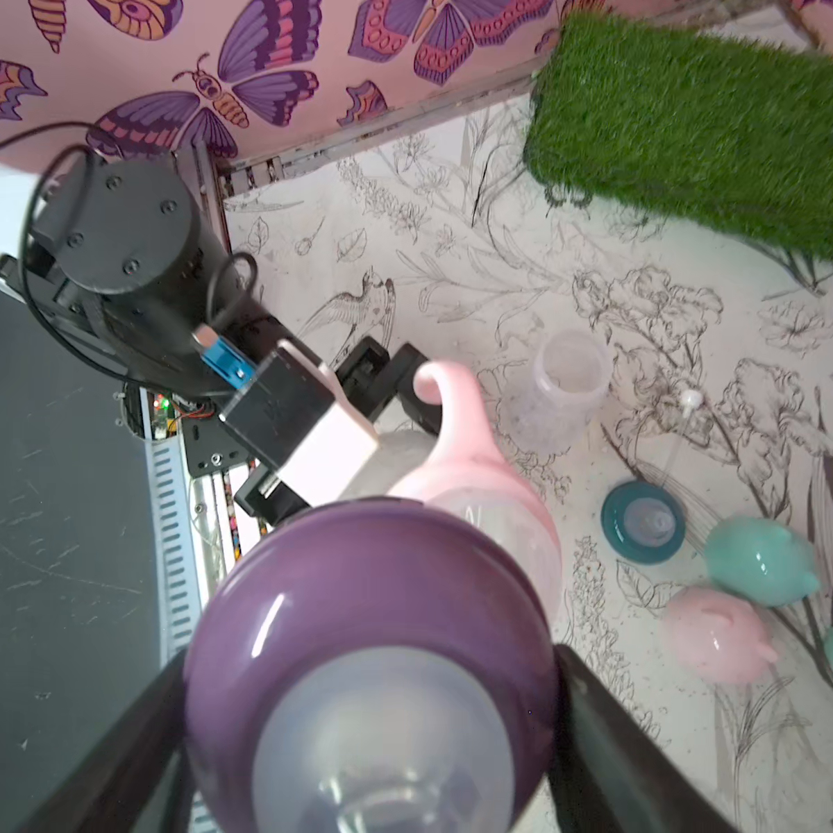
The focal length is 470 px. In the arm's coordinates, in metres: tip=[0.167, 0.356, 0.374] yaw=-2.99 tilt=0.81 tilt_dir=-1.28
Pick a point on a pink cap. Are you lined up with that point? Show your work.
Pink cap: pixel (715, 643)
Going straight down, the gripper lands at: (428, 604)
Offset right in the image ≈ 0.219 m
Offset up in the image ≈ -0.021 m
Image right, in the arm's axes = (cos(yaw), sin(yaw)) = (cos(-2.99), sin(-2.99)) = (-0.989, -0.151)
Image up, in the arm's axes = (-sin(yaw), cos(yaw)) = (0.151, -0.989)
Move = offset right × image right + offset up × image up = 0.219 × (-0.989, -0.151) + (-0.021) × (0.151, -0.989) = (-0.220, -0.012) m
Target = tip + move = (0.167, 0.356) + (-0.220, -0.012) = (-0.053, 0.344) m
Length of the move = √((-0.220)² + (-0.012)²) = 0.220 m
Lined up (within 0.02 m)? 0.220 ≥ 0.02, so no
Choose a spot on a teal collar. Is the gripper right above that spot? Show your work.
Teal collar: pixel (644, 521)
Going straight down, the gripper lands at: (428, 604)
Offset right in the image ≈ 0.188 m
Offset up in the image ≈ 0.065 m
Image right, in the arm's axes = (cos(yaw), sin(yaw)) = (cos(-2.99), sin(-2.99)) = (-0.989, -0.151)
Image up, in the arm's axes = (-sin(yaw), cos(yaw)) = (0.151, -0.989)
Move = offset right × image right + offset up × image up = 0.188 × (-0.989, -0.151) + 0.065 × (0.151, -0.989) = (-0.176, -0.093) m
Target = tip + move = (0.167, 0.356) + (-0.176, -0.093) = (-0.009, 0.263) m
Length of the move = √((-0.176)² + (-0.093)²) = 0.199 m
Lined up (within 0.02 m)? 0.199 ≥ 0.02, so no
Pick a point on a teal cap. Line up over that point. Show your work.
Teal cap: pixel (759, 563)
Going straight down, the gripper lands at: (428, 604)
Offset right in the image ≈ 0.264 m
Offset up in the image ≈ 0.034 m
Image right, in the arm's axes = (cos(yaw), sin(yaw)) = (cos(-2.99), sin(-2.99)) = (-0.989, -0.151)
Image up, in the arm's axes = (-sin(yaw), cos(yaw)) = (0.151, -0.989)
Move = offset right × image right + offset up × image up = 0.264 × (-0.989, -0.151) + 0.034 × (0.151, -0.989) = (-0.256, -0.073) m
Target = tip + move = (0.167, 0.356) + (-0.256, -0.073) = (-0.089, 0.283) m
Length of the move = √((-0.256)² + (-0.073)²) = 0.266 m
Lined up before the move (within 0.02 m)? 0.266 ≥ 0.02, so no
